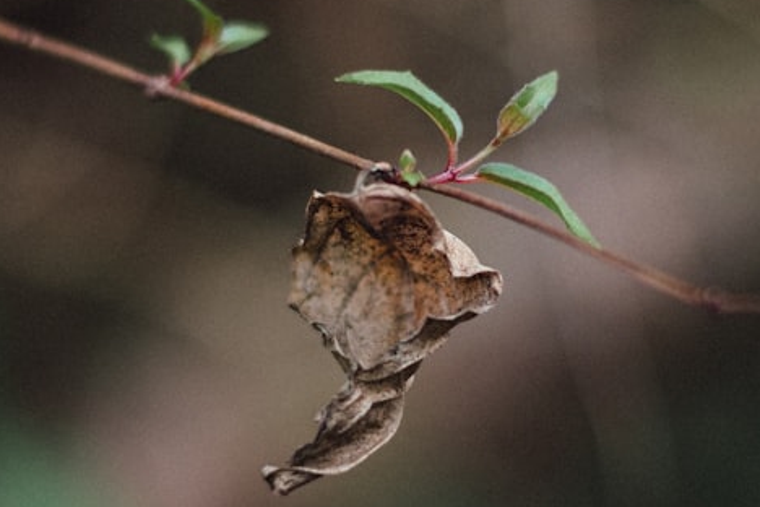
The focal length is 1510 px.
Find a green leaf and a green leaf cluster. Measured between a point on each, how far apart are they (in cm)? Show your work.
Green leaf: at (411, 96), depth ≈ 19.7 cm
Green leaf cluster: at (478, 166), depth ≈ 19.9 cm
Difference across the image ≈ 1.3 cm
Depth difference = 19.9 − 19.7 = 0.2 cm
Total distance = √(difference across the image² + depth difference²) = √(1.3² + 0.2²) = 1.3 cm
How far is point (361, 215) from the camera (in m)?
0.195
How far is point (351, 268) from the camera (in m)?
0.200
